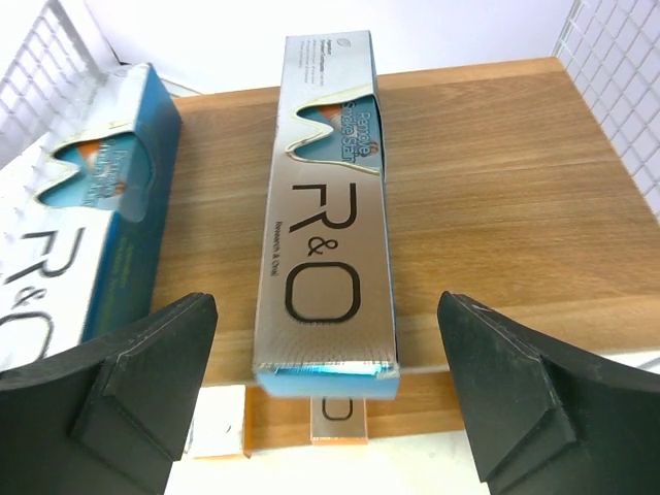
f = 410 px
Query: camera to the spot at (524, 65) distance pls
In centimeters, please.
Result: 25.5 centimeters
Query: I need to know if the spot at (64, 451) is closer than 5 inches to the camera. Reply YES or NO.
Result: YES
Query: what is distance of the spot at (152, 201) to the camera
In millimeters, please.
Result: 198 millimeters
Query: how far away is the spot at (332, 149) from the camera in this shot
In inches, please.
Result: 7.0 inches
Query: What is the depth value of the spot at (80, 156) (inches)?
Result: 7.4 inches
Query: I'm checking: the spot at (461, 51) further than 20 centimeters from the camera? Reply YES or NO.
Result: YES
